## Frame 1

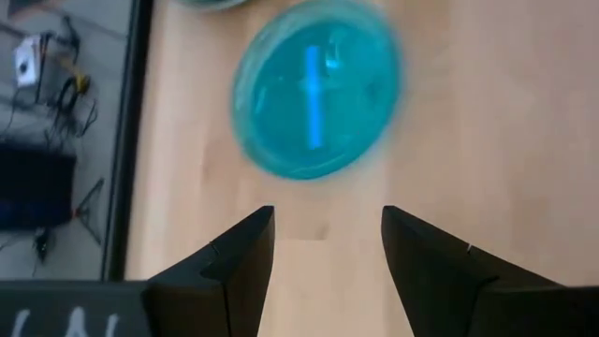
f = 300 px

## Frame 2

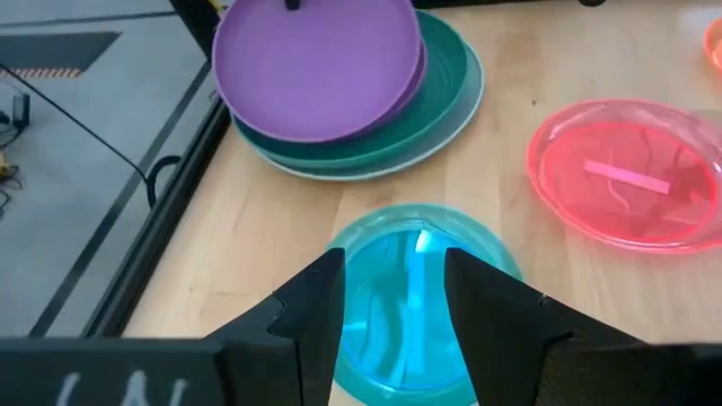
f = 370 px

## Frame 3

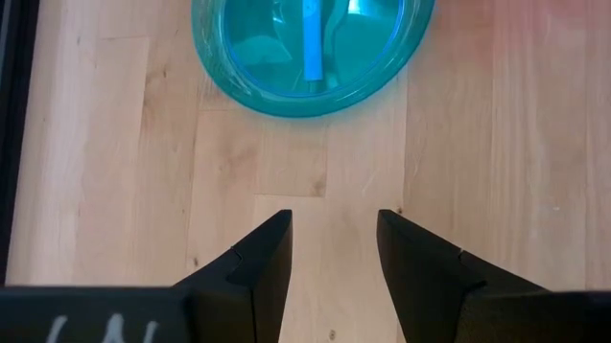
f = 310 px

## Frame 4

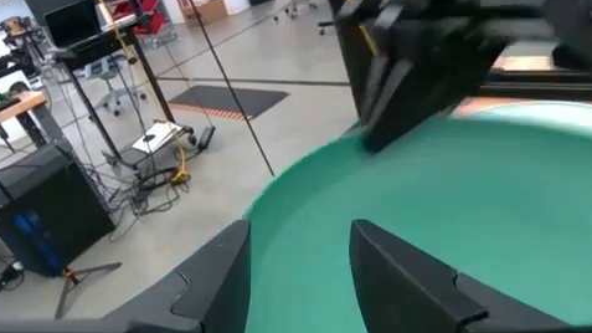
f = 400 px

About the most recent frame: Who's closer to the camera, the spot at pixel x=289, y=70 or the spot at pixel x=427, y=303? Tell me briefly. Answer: The spot at pixel x=427, y=303 sits closer.
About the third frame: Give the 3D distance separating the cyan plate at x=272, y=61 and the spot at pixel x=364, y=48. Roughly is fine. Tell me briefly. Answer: Straight line: 6cm.
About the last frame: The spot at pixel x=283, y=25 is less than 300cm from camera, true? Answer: no
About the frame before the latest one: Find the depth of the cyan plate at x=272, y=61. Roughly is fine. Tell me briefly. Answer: About 21cm.
